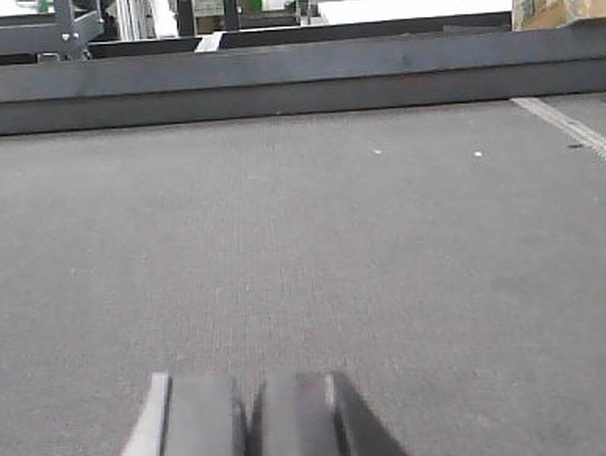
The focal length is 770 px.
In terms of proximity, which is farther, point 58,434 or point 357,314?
point 357,314

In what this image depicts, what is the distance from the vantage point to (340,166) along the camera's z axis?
0.724 meters

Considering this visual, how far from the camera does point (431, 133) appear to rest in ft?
2.643

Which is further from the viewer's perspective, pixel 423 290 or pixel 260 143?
pixel 260 143

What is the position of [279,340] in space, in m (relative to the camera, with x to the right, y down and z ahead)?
(-0.013, 0.064, 0.438)

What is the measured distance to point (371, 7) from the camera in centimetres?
222.5

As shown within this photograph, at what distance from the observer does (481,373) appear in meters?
0.400

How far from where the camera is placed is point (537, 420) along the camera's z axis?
0.364m

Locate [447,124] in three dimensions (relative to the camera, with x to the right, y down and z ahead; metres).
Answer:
(0.151, -0.110, 0.831)

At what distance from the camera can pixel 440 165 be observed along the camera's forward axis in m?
0.712

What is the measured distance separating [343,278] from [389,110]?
433 mm

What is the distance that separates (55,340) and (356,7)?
6.422 ft

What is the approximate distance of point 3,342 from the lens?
1.470 ft

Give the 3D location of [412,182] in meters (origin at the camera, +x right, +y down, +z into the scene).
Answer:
(0.093, -0.039, 0.672)

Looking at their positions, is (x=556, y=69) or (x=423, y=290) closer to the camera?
(x=423, y=290)

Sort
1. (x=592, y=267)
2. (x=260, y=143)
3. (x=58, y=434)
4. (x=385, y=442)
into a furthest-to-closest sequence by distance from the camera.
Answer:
(x=260, y=143)
(x=592, y=267)
(x=58, y=434)
(x=385, y=442)

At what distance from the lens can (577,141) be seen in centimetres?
75.0

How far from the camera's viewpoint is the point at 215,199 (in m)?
0.663

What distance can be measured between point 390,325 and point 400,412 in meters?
0.083

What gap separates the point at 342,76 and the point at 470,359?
1.771ft

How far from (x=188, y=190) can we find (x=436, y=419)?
38.1 centimetres

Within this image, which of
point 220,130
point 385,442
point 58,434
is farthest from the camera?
point 220,130

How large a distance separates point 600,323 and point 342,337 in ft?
0.460
